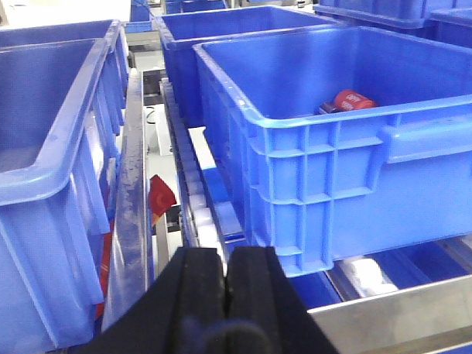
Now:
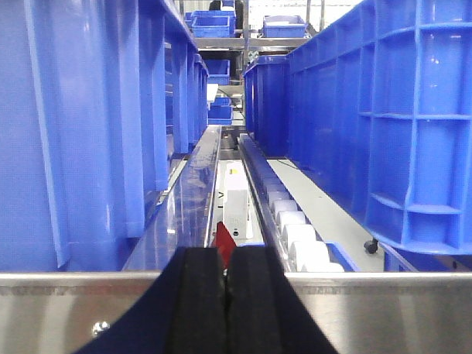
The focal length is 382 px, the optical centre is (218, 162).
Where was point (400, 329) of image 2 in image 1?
hidden
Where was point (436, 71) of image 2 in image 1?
[314, 176]
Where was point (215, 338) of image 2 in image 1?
on the gripper
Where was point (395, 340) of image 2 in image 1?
hidden
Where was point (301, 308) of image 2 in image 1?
on the gripper
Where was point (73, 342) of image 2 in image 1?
out of view
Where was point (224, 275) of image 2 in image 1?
on the gripper
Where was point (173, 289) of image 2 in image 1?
on the gripper
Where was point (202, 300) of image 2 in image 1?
on the gripper
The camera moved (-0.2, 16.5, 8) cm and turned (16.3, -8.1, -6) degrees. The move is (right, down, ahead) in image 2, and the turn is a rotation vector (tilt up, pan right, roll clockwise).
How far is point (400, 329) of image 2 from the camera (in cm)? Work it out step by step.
Match in image 1: hidden, so can't triangulate
Depth by eye ≈ 17.9 cm
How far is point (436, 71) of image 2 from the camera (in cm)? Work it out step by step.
Match in image 1: (314, 176)
Lens distortion: small
With the camera's turn undone = (314, 176) rotated by (-16.3, 8.1, 6) degrees = (373, 307)
Shift in y = 307 − 71 = 236 px
Pixels from centre = 307 − 162 = 145 px
Depth = (focal length × move down − pixels from centre × move ahead) ÷ shift = (382 × 16.5 − 145 × 8) ÷ 236 = (6303 − 1160) ÷ 236 = 5143 ÷ 236 = 21.8 cm
